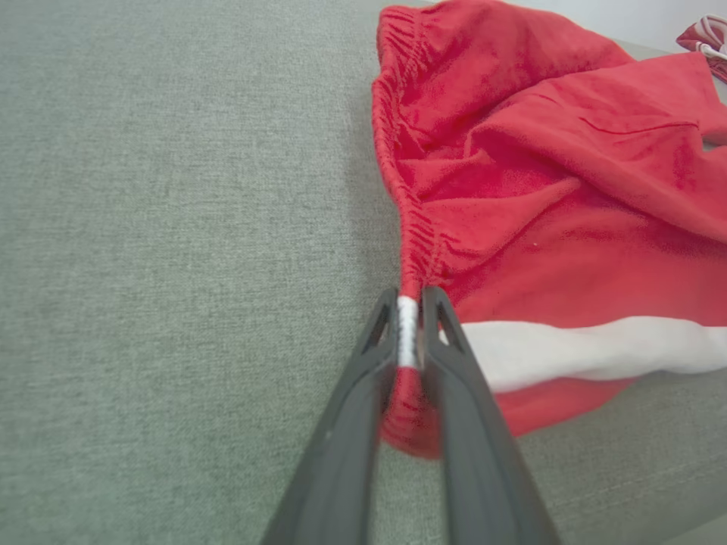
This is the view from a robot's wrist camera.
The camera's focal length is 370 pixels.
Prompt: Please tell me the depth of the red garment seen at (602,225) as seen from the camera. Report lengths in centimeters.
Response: Its depth is about 16.4cm.

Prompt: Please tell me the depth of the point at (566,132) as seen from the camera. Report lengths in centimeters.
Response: Its depth is about 17.2cm.

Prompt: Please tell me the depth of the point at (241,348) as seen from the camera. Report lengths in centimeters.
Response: Its depth is about 13.3cm.

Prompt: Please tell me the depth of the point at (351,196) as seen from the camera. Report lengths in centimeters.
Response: Its depth is about 17.0cm.

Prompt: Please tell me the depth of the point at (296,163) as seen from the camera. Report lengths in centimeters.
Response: Its depth is about 17.6cm.

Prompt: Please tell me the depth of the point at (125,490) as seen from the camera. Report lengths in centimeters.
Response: Its depth is about 10.9cm.

